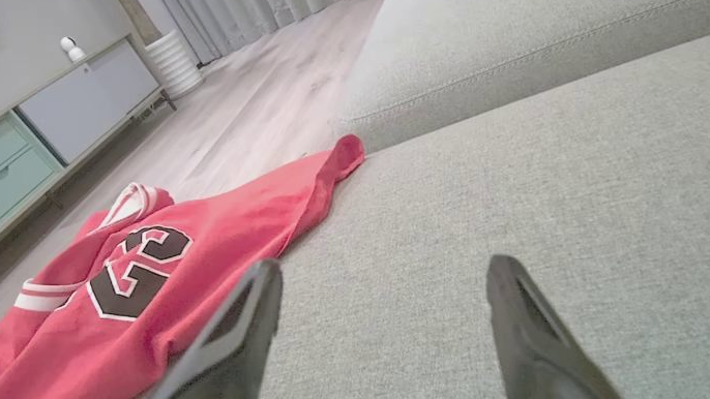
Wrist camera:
Prompt: Pixel 382,175 or pixel 207,89, farther from camera?
Response: pixel 207,89

Prompt: Depth estimate for pixel 39,45, please.
Response: Around 287.2 centimeters.

Prompt: Which is farther away in this picture, pixel 209,20 or pixel 6,361?
Response: I'd go with pixel 209,20.

Prompt: From where this photo was taken, how far away is pixel 423,205?
Response: Approximately 31.4 centimeters.

Prompt: Let me know the depth of pixel 307,227.
Response: It's about 35.7 centimeters away.

Prompt: If you measured straight from pixel 209,20 to pixel 207,89 with a ruler, what would you get?
Response: Around 100.9 centimeters.

Prompt: Give an estimate of the distance between pixel 382,175 and pixel 423,205.
Response: My estimate is 7.5 centimeters.

